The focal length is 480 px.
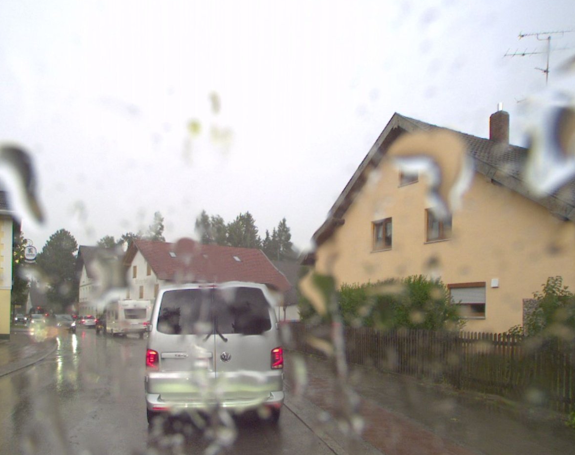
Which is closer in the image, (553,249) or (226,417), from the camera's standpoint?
(226,417)

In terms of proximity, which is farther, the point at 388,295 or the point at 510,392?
the point at 388,295

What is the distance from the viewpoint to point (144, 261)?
48.6 m

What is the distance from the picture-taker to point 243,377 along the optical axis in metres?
5.77

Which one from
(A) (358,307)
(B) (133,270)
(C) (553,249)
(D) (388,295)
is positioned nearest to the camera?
(D) (388,295)

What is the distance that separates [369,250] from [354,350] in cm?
759

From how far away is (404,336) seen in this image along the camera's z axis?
10.7m

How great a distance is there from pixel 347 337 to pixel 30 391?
8357mm

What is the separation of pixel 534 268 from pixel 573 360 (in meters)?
8.63

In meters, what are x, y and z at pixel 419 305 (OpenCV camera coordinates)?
(2.64, 1.65, 10.44)

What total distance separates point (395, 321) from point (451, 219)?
7.04 m

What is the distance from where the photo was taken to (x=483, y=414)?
6891mm

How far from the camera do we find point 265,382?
19.1 ft

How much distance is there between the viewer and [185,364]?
224 inches

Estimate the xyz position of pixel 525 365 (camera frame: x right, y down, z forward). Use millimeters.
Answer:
(3389, 2041, 7463)

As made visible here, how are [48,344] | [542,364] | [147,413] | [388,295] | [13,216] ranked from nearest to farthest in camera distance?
[147,413], [542,364], [388,295], [48,344], [13,216]

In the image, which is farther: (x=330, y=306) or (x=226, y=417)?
(x=330, y=306)

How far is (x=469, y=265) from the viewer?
16430 mm

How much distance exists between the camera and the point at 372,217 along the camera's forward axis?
66.5 feet

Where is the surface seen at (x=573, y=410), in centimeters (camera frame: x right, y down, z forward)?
(349, 229, 637)

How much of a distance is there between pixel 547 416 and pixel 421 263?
1149 centimetres

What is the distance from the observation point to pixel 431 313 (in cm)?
1034

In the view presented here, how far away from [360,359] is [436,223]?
275 inches
